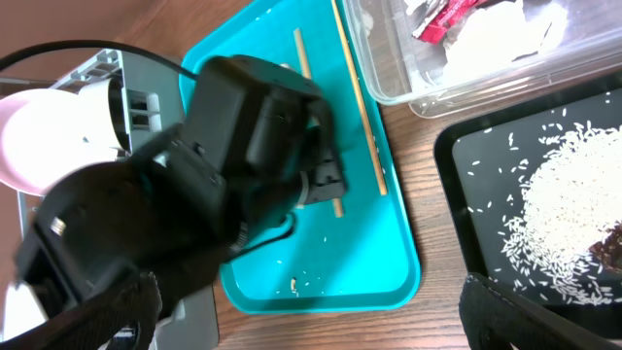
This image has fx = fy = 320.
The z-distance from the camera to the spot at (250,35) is 44.4 centimeters.
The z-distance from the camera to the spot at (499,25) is 26.6 centimeters.
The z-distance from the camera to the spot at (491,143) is 29.4 centimeters.
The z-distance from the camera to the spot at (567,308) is 27.0 centimeters.
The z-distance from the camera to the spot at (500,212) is 29.3 centimeters.
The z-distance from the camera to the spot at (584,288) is 26.2 centimeters.
